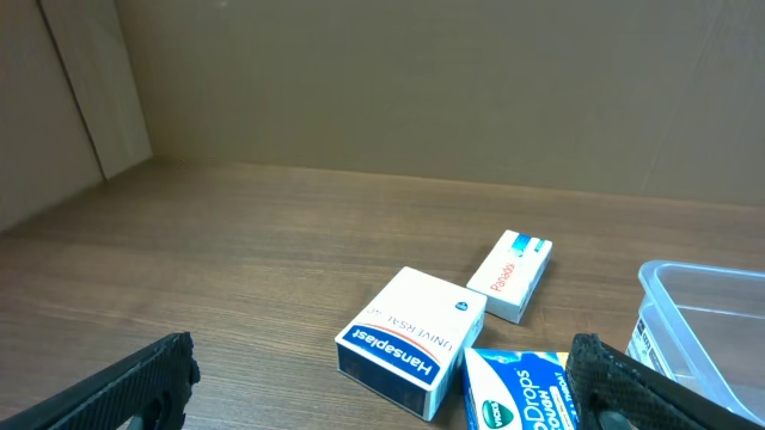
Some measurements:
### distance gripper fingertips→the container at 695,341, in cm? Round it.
19 cm.

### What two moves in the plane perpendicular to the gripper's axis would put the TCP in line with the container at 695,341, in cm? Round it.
16 cm right, then 7 cm down.

